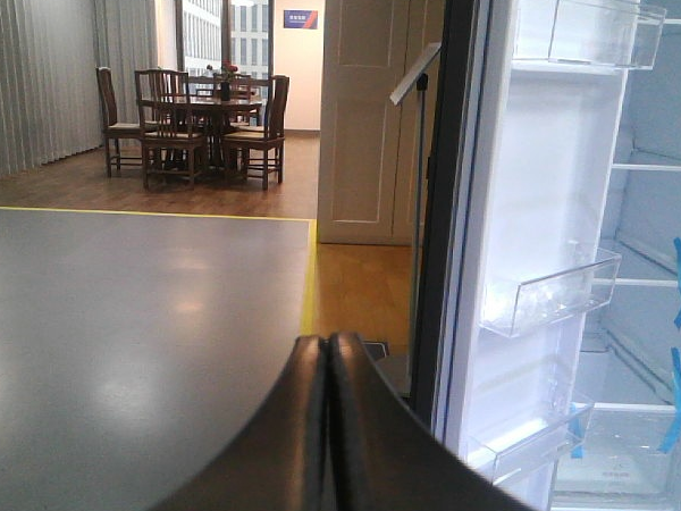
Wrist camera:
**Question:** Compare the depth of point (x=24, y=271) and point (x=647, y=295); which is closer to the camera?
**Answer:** point (x=647, y=295)

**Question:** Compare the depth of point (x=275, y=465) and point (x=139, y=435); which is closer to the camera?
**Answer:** point (x=275, y=465)

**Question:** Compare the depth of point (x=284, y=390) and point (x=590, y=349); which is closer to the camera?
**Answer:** point (x=284, y=390)

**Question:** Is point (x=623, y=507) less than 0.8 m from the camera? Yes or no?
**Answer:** no

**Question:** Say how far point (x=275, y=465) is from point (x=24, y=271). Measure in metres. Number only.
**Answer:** 3.31

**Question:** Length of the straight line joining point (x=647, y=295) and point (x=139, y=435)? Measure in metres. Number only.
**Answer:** 1.44

